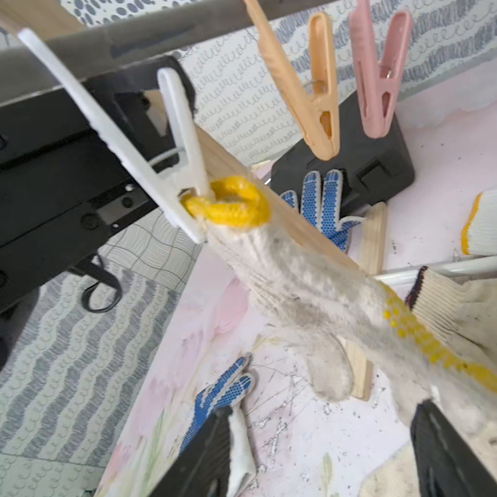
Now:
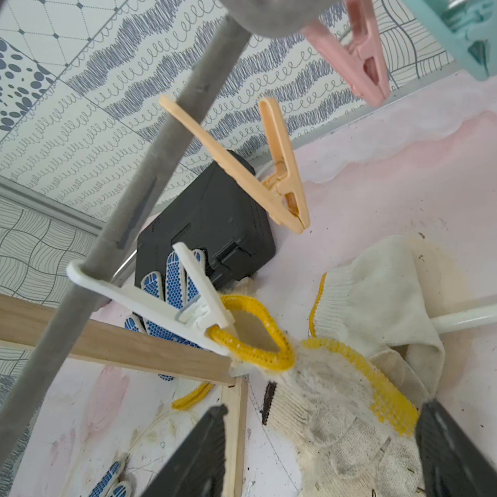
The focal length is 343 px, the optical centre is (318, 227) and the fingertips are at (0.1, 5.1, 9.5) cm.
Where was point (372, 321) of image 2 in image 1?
out of view
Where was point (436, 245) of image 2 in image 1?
out of view
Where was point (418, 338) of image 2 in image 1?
out of view
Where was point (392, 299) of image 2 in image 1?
out of view
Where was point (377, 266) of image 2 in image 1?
out of view
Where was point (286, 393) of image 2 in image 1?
[431, 302]
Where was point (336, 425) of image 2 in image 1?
[494, 336]
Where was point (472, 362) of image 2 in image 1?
out of view
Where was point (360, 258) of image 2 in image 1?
out of view
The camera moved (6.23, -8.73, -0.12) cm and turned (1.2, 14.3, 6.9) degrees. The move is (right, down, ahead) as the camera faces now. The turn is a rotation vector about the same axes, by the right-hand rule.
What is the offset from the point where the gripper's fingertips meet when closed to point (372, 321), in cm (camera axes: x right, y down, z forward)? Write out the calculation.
In image 1: out of view, so can't triangulate
Depth ≈ 30.1 cm
Right of the camera ≈ 4.7 cm
Down from the camera ≈ 7.7 cm
Offset = (right, down, depth) - fingertips = (4.7, 7.7, 30.1) - (0.1, 5.1, 9.5) = (4.6, 2.6, 20.6) cm
Is that point where the fingertips would close? no
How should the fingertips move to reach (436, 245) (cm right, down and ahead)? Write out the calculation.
In image 1: out of view, so can't triangulate
Depth ≈ 33.5 cm
Right of the camera = (x - centre x) × depth / focal length = (436 - 318) × 33.5 / 343 = 11.5 cm
Down from the camera = (y - centre y) × depth / focal length = (245 - 227) × 33.5 / 343 = 1.8 cm
Offset = (right, down, depth) - fingertips = (11.5, 1.8, 33.5) - (0.1, 5.1, 9.5) = (11.4, -3.3, 24.0) cm
Is that point where the fingertips would close? no
